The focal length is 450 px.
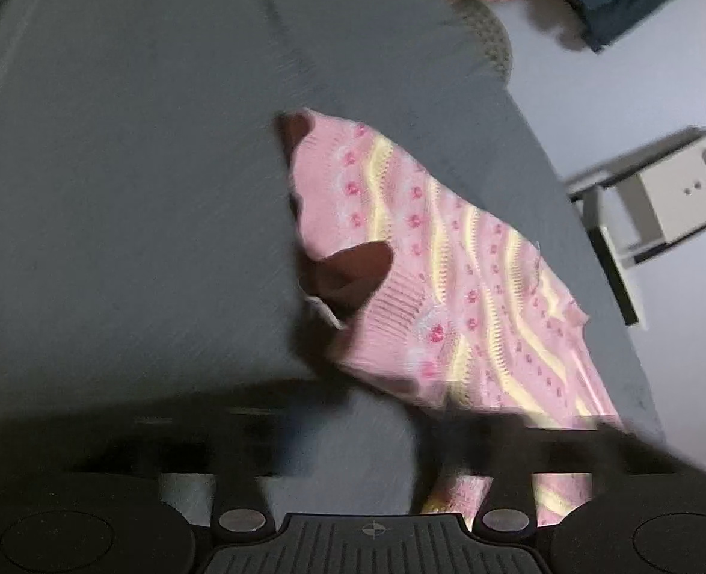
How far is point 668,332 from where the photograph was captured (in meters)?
1.670

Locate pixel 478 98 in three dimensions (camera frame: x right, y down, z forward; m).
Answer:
(0.129, -0.195, 0.426)

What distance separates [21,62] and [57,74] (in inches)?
0.63

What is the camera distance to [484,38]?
141.6cm

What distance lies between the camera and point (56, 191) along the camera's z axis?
0.118 m

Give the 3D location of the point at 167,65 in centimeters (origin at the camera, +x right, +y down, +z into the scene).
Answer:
(-8.0, -9.3, 16.3)

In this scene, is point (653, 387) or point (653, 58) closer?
point (653, 58)

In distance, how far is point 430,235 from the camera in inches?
10.33

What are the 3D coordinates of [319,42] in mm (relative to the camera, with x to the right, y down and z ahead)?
(-22, -152, 251)

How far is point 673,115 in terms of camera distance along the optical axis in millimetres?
1261

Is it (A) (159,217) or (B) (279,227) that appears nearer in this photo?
(A) (159,217)

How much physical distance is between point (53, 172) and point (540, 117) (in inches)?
68.22

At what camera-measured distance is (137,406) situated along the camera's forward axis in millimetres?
120

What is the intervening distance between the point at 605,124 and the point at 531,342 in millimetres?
1507

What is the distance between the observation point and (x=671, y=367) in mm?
1744

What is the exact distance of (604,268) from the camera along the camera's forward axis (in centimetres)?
123.6

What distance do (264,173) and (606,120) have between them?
5.448 ft

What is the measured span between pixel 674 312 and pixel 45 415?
2.130m

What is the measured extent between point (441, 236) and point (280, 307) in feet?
0.432

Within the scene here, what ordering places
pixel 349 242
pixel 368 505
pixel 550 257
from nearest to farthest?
pixel 368 505 → pixel 349 242 → pixel 550 257

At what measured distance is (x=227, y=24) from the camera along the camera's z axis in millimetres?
197

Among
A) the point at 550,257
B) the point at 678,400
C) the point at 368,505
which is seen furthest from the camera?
the point at 678,400
